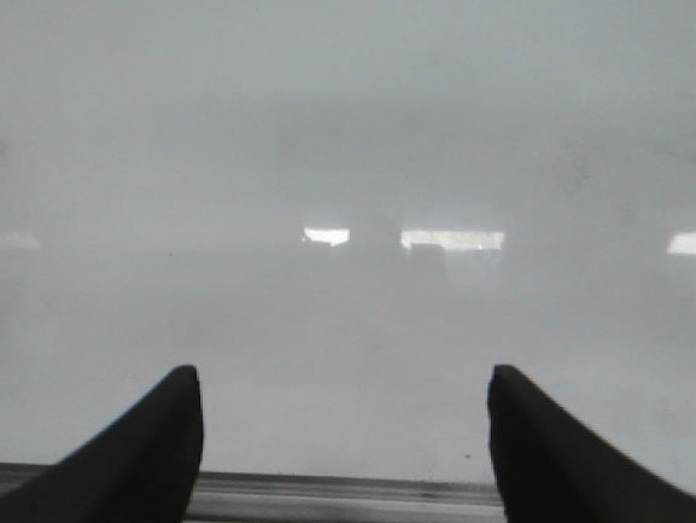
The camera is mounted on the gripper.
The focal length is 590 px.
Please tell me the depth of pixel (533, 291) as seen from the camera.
23.4 centimetres
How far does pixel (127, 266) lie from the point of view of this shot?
24.1 centimetres
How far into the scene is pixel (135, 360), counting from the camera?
24.7 centimetres
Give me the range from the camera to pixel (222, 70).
22.9 centimetres
